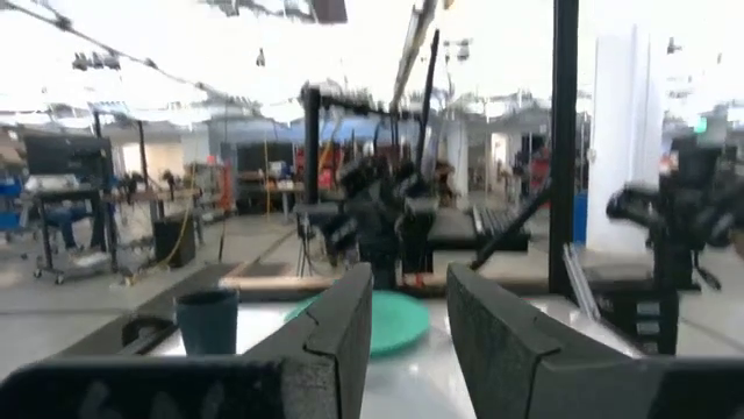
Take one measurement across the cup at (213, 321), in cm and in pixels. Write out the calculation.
Real size: about 7.2 cm
Edge pixels: (177, 321), (236, 321)
Size in pixels = 236 - 177 = 59 px
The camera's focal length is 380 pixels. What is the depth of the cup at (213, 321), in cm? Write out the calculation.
Distance = focal length * real size / size in pixels = 380 * 7.2 / 59 = 46.4 cm
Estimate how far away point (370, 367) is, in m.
0.451
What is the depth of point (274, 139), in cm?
464.8
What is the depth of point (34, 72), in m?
3.932
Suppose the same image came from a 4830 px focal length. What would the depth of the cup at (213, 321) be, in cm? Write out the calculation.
Distance = focal length * real size / size in pixels = 4830 * 7.2 / 59 = 589.4 cm
